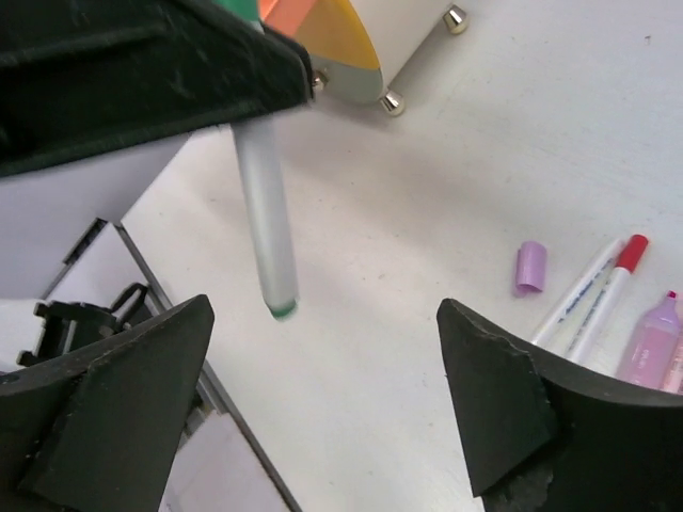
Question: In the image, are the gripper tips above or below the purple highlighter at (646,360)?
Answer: The gripper tips appear above the purple highlighter at (646,360) in the image.

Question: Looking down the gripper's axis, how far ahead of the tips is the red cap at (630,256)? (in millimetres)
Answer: Looks like 121 mm.

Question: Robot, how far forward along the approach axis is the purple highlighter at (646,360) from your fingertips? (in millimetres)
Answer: Roughly 46 mm ahead of the tips.

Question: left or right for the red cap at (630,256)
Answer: I'd say right.

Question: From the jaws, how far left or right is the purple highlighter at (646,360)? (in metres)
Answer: 0.213 m to the right or so.

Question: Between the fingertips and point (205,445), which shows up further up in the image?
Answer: In the image, the fingertips appear further up.

